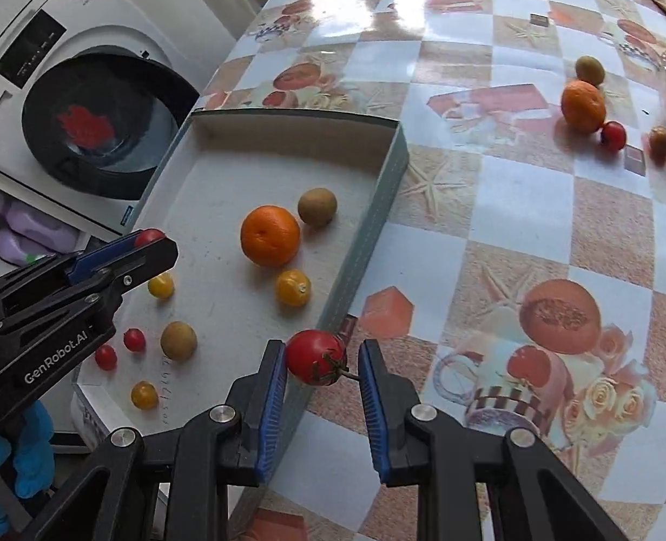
> So which is further, the point at column 514, row 251 or the point at column 150, row 11? Answer in a sentence.
The point at column 150, row 11 is the more distant one.
> how far away is the tray seen at column 386, row 200 from the camera in this shot
[cm] Tell me briefly.
19.8 cm or so.
> Depth to the checkered table seen at column 518, row 200, please. [cm] Tell me briefly.
Roughly 18.2 cm from the viewpoint.
> How much distance separates the camera from the point at column 48, row 204? [cm] Answer in a sentence.
It's about 65.1 cm away.
